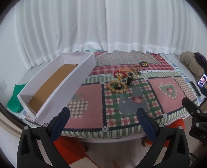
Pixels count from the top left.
What's the camera depth reading for the surface at (70, 91)? Tell me briefly.
33.6 cm or so.
Distance from the surface at (120, 26) to the surface at (70, 91)? Tell me briefly.
Around 64.9 cm, point to point.
Which one is deeper in the image, the surface at (85, 90) or the surface at (161, 38)? Tell me briefly.
The surface at (161, 38) is further.
At what distance from the camera does the surface at (120, 26) appear? Tell me briefly.
Roughly 54.2 cm from the viewpoint.
What's the camera's distance to the surface at (36, 76)? Tell me briefly.
Its depth is about 38.0 cm.
Depth reading at the surface at (86, 86)? Tell me briefly.
It's roughly 39.9 cm from the lens.
What's the z-distance of the surface at (143, 83) from the camera? Tell me briefly.
About 37.5 cm from the camera.
